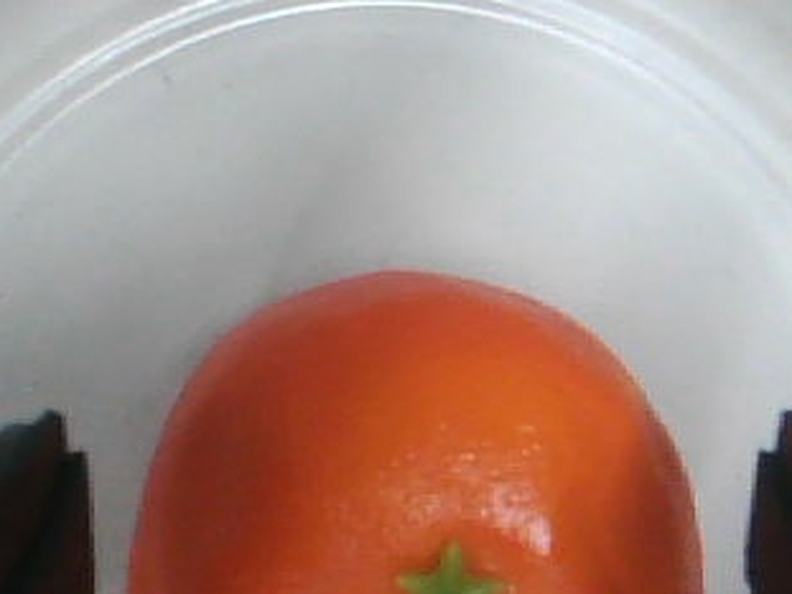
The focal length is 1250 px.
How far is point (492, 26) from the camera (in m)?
0.208
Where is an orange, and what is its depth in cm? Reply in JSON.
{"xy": [416, 582], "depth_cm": 12.8}
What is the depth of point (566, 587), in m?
0.130
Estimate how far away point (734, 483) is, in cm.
19.6
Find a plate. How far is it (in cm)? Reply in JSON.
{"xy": [258, 57], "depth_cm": 20.5}
